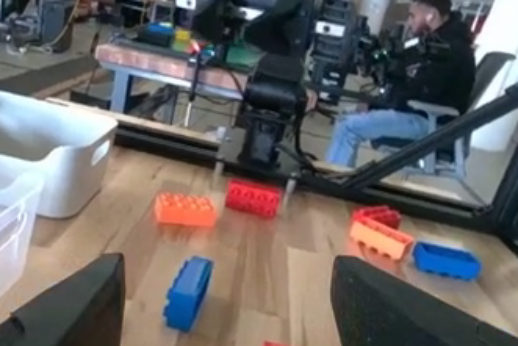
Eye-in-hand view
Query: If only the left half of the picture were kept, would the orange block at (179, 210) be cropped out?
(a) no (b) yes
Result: (a)
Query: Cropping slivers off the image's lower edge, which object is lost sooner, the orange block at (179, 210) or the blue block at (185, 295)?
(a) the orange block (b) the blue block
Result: (b)
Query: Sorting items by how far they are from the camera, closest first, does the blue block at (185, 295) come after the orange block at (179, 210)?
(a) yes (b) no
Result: (b)
